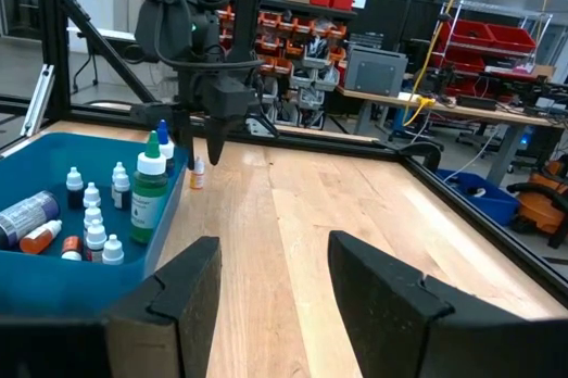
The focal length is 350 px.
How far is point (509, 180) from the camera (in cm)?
303.2
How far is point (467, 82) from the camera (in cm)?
348.2
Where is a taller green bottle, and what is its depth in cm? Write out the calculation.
Location: (149, 189)
Edge pixels: (142, 243), (156, 134)
Apparent size = sqrt((156 - 142)**2 + (243 - 134)**2) = 110 px
Actual size ~ 11.6 cm
Distance from the camera = focal length * actual size / apparent size = 350 * 11.6 / 110 = 36.9 cm
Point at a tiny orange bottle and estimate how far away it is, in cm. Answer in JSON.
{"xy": [36, 241], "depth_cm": 31.9}
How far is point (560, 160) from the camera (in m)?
2.321
